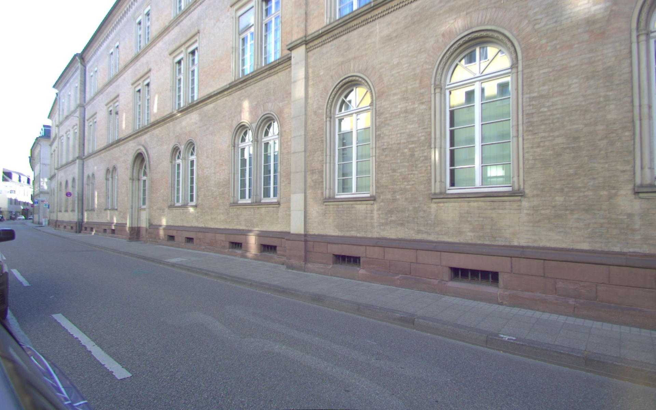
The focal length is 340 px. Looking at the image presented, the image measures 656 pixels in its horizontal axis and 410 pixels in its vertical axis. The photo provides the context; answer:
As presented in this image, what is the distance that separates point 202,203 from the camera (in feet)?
44.0

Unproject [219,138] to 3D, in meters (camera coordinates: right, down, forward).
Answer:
(-3.84, -2.36, 12.64)

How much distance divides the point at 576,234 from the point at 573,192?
1.95ft

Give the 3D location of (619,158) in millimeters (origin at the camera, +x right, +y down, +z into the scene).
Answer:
(4023, -606, 4621)

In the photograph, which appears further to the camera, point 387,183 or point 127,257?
point 127,257

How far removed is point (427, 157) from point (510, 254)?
2.22 meters

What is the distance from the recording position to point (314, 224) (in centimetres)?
865

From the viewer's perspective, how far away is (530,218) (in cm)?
533

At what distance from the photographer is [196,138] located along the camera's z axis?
13960 millimetres

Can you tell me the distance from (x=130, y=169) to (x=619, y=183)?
21094 millimetres

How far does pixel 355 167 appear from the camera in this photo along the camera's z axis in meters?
8.05

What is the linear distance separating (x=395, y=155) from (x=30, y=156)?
82481mm

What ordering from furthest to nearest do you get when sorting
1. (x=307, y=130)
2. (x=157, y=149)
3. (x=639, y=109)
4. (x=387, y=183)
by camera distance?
(x=157, y=149)
(x=307, y=130)
(x=387, y=183)
(x=639, y=109)

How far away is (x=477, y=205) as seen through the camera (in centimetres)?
590

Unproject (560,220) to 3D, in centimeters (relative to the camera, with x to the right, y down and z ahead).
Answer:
(353, 24, 506)

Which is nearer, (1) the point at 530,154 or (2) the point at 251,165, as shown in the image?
(1) the point at 530,154

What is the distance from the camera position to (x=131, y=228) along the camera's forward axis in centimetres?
1937

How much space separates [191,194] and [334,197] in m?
8.99

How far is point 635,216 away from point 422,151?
3.27 meters

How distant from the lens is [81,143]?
2766 cm

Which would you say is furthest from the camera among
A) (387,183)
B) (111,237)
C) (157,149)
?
(111,237)

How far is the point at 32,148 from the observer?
58206 millimetres

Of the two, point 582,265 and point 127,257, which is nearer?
point 582,265
